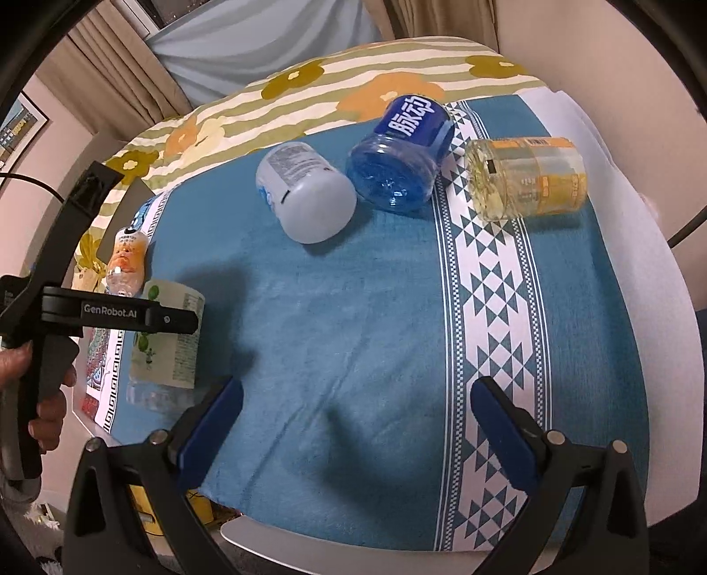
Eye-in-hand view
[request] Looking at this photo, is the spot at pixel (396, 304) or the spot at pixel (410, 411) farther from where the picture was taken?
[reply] spot at pixel (396, 304)
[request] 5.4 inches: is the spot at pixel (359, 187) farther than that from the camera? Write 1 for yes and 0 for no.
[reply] 1
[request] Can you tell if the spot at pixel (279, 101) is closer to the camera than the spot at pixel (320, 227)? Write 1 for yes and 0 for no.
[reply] 0
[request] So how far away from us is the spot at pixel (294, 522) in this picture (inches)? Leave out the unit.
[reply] 5.7
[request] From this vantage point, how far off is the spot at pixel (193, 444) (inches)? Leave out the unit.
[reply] 2.6
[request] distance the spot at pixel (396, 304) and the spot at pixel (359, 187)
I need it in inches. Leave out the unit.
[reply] 3.7
